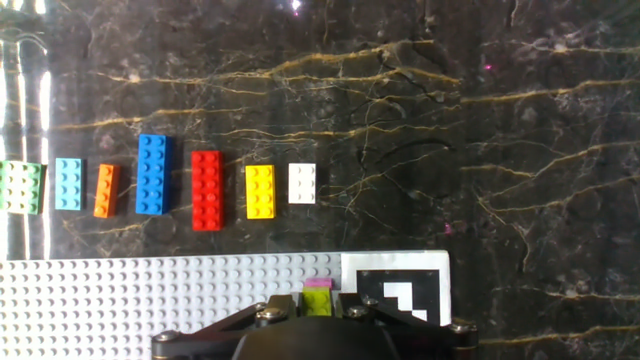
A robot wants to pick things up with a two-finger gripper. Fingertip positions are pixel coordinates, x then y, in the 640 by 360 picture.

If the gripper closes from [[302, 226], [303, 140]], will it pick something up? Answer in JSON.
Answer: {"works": true}

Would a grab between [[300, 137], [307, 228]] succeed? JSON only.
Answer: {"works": true}

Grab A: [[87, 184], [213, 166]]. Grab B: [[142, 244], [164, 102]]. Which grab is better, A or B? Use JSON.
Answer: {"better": "B", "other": "blocked"}

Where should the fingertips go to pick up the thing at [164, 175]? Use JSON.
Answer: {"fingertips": [[149, 222], [162, 125]]}

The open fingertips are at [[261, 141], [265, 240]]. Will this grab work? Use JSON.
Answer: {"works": true}

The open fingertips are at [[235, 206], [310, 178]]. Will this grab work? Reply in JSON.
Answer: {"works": false, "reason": "blocked"}

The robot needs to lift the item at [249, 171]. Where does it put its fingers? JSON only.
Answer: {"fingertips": [[262, 237], [263, 144]]}

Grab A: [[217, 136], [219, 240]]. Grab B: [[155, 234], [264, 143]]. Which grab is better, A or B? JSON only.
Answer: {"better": "A", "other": "blocked"}

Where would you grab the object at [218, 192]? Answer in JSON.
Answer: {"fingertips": [[198, 259], [220, 118]]}

